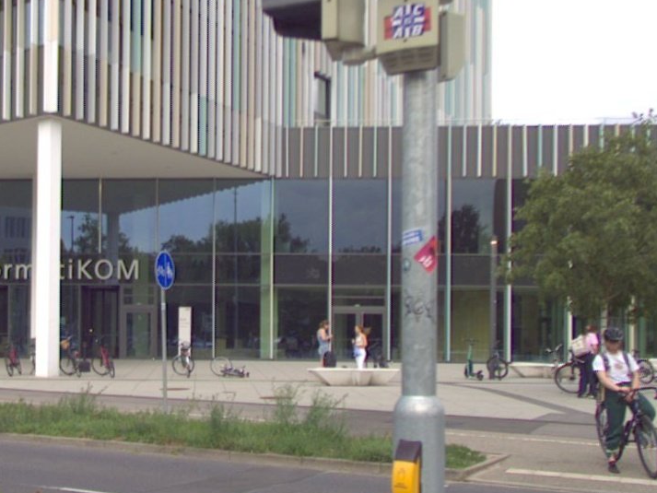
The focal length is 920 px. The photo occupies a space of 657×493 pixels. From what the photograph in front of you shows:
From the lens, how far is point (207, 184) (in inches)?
1672

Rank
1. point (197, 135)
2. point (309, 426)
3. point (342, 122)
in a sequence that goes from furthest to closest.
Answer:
point (342, 122) → point (197, 135) → point (309, 426)

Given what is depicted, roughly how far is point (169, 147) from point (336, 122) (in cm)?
1399

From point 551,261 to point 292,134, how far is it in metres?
21.4

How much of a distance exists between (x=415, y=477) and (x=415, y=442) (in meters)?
1.37

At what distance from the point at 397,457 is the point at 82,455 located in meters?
4.04

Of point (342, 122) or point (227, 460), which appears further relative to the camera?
point (342, 122)

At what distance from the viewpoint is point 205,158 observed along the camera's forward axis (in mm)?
36243

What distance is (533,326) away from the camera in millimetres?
81442

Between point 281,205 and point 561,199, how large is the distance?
21.0m

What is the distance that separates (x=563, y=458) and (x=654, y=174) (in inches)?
447

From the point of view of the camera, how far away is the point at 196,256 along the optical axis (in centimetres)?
4019

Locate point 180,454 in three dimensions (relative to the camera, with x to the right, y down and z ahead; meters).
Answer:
(-1.96, 2.71, 12.13)

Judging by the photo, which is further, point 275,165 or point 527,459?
point 275,165

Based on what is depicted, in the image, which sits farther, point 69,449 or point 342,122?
point 342,122

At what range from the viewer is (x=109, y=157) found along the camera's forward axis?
3520cm

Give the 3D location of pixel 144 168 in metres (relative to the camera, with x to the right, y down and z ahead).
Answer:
(-7.58, -3.19, 37.83)

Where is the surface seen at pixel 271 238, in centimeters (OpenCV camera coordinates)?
(-253, -38, 4040)

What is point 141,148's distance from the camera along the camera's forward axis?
3381 cm

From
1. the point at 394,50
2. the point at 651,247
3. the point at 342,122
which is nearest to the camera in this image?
the point at 394,50

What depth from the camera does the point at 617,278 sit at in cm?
2194

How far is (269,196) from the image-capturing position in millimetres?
40570

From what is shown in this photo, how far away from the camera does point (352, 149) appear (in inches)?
1631
